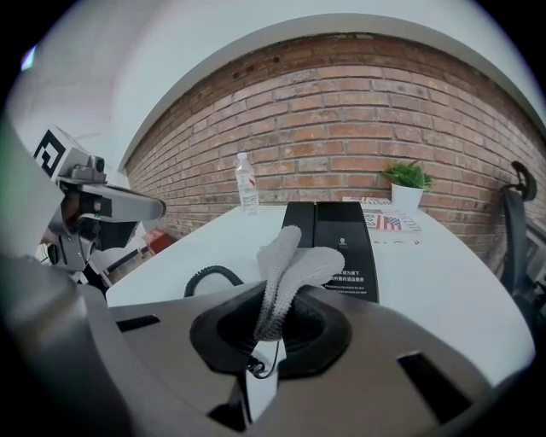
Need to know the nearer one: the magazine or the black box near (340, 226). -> the black box
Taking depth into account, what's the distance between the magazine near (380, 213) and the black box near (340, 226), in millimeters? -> ~221 mm
